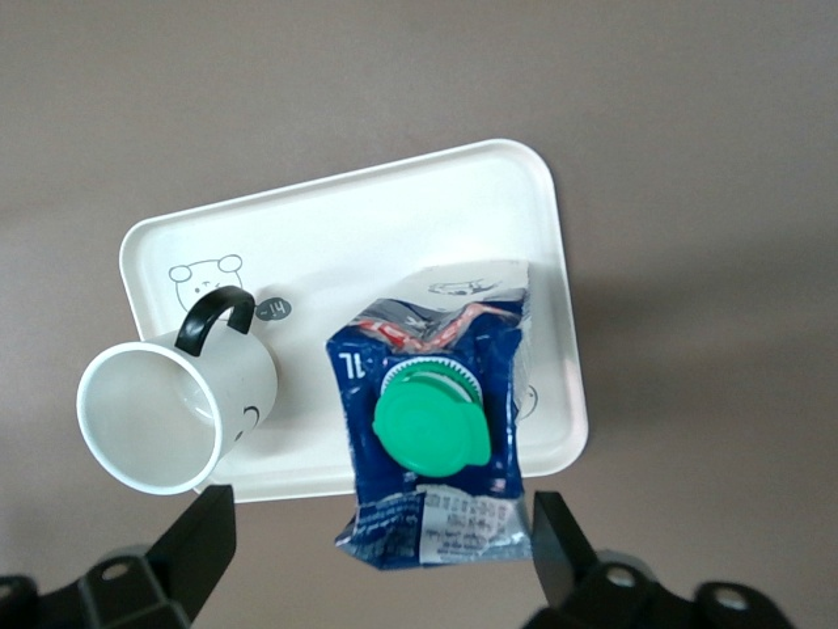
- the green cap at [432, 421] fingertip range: 3.6 centimeters
